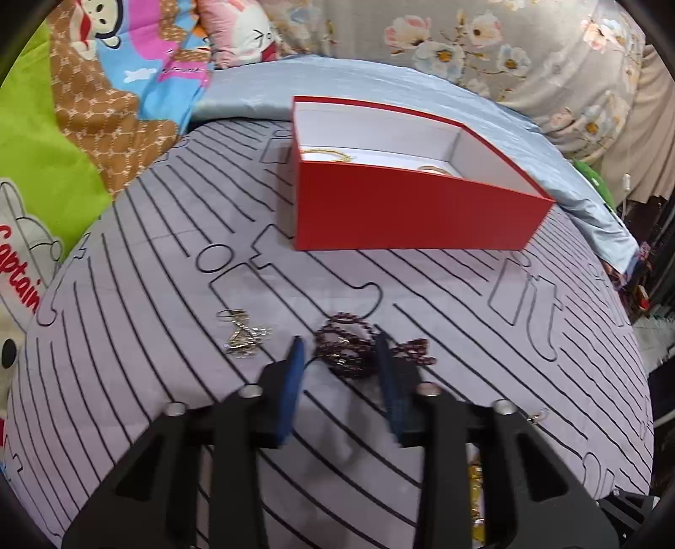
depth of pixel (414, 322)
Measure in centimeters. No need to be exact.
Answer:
15cm.
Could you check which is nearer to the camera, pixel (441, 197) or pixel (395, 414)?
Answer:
Pixel (395, 414).
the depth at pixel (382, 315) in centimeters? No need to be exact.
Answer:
15cm.
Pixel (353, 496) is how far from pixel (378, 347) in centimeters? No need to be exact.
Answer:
7cm.
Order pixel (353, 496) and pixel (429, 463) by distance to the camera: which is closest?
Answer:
Pixel (429, 463).
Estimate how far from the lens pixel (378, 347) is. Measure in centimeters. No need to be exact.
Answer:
11cm.
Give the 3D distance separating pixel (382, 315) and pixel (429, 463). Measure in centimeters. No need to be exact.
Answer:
10cm.
